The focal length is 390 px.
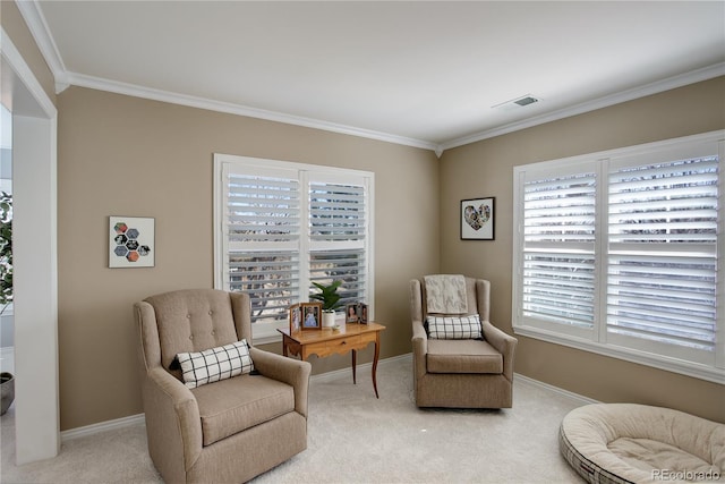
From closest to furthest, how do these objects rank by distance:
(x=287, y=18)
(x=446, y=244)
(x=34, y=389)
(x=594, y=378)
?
1. (x=287, y=18)
2. (x=34, y=389)
3. (x=594, y=378)
4. (x=446, y=244)

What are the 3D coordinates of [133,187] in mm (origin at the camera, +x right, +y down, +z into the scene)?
(-1750, -415, 2959)

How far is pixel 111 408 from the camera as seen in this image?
114 inches

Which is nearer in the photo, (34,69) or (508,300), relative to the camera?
(34,69)

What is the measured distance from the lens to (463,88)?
2992mm

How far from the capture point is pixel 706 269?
2656 mm

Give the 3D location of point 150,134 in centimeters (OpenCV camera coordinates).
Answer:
(-165, -84, 302)

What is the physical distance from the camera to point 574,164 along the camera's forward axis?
3.39m

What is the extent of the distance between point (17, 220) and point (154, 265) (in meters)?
0.87

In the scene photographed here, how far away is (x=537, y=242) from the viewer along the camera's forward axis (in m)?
3.70

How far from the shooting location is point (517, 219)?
3879 millimetres

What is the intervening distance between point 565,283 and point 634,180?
3.31 feet

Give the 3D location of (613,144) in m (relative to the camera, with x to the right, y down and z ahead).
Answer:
(2.03, -0.79, 3.14)

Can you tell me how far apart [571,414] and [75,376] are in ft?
11.6

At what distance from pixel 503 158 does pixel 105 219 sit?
3.62 m

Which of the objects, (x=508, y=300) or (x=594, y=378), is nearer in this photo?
(x=594, y=378)

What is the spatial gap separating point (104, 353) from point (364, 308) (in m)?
2.06

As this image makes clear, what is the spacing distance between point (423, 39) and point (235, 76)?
1364 millimetres

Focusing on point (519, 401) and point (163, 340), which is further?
point (519, 401)

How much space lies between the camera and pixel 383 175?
4.30 metres

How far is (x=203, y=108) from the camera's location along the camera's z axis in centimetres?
323

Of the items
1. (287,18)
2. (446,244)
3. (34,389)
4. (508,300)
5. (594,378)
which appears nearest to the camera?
(287,18)

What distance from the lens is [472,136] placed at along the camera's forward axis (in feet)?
14.1
